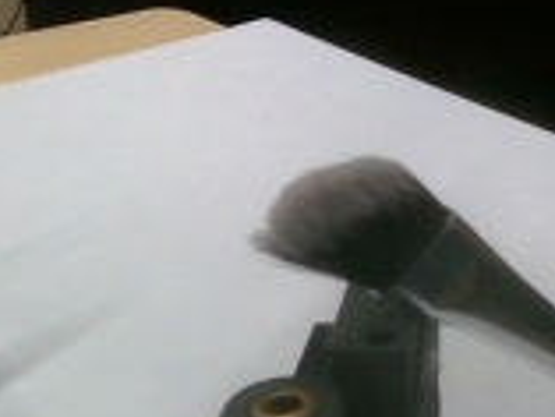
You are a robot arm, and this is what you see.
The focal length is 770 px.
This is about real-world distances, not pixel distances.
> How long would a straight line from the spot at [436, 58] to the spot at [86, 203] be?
85.4 centimetres
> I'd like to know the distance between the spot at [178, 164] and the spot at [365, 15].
85.7 centimetres
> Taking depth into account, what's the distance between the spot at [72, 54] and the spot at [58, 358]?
33.4 centimetres
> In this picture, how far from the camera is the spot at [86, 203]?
38.8 centimetres
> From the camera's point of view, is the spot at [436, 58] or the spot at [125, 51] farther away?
the spot at [436, 58]
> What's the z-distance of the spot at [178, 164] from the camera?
42.7 centimetres
